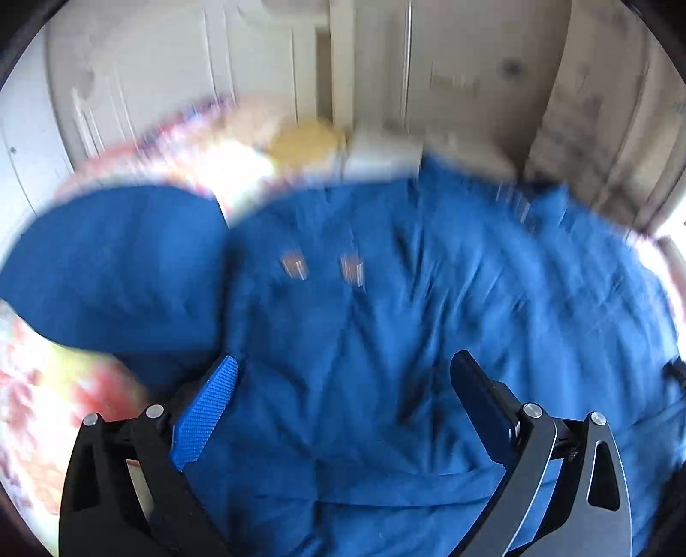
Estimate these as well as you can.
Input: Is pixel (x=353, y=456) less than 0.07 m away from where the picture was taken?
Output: No
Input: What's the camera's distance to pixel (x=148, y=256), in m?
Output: 0.141 m
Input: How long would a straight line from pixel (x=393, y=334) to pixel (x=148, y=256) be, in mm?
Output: 164 mm
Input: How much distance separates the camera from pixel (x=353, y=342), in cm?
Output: 14.2 cm
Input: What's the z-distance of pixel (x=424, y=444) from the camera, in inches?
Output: 4.2 in
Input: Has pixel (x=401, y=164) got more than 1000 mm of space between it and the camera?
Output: No
